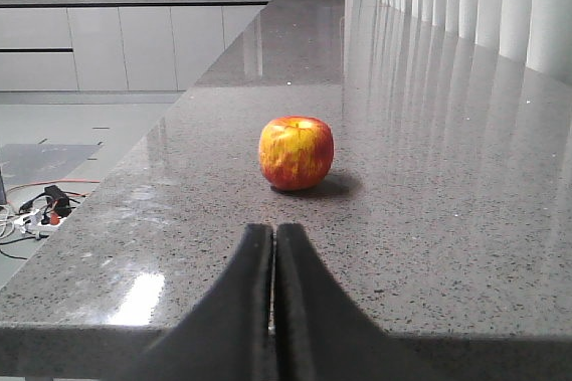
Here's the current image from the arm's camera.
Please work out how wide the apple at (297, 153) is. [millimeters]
69 mm.
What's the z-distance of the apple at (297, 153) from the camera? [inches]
17.2 in.
